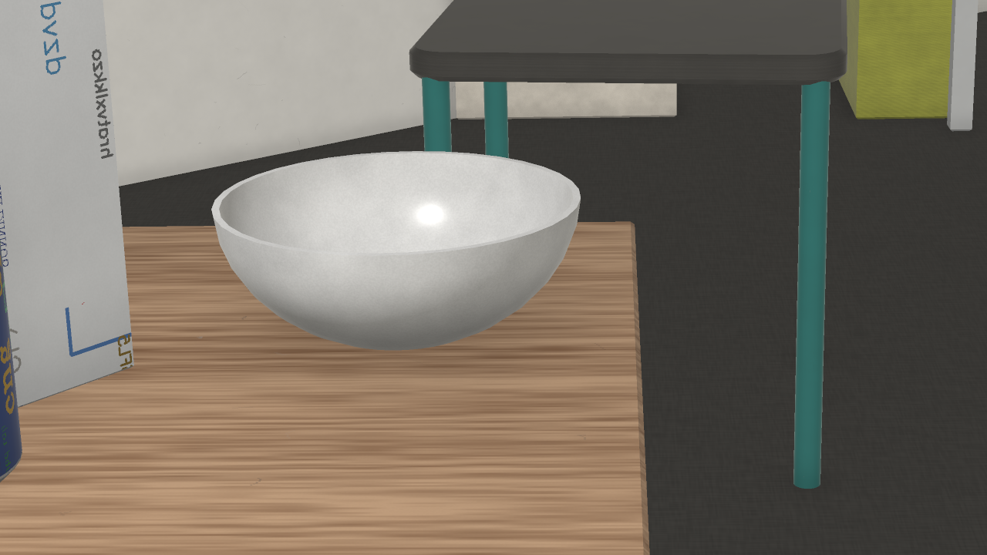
For this image, is the bowl at (397, 221) less than 1.3 m away from the camera?
1: Yes
2: No
1
Please report the distance between the lens and the spot at pixel (387, 265).
1: 0.53 m
2: 0.78 m
2
How far back from the lens is the spot at pixel (378, 242)?
1: 0.91 m
2: 0.33 m
3: 0.20 m
4: 0.55 m
1
When you look at this photo, can you tell me which of the two, the spot at pixel (170, 146) or the spot at pixel (463, 233), is positioned farther away from the camera that took it?
1: the spot at pixel (463, 233)
2: the spot at pixel (170, 146)
2
How far off is the spot at pixel (203, 103) from whoever took this picture?
1: 1.61 m
2: 0.36 m
3: 0.76 m
4: 3.42 m
4
Say the depth of the spot at pixel (383, 17).
1: 3.59 m
2: 6.68 m
1
Is the spot at pixel (731, 159) less than 7 m from the camera?
1: Yes
2: No
1
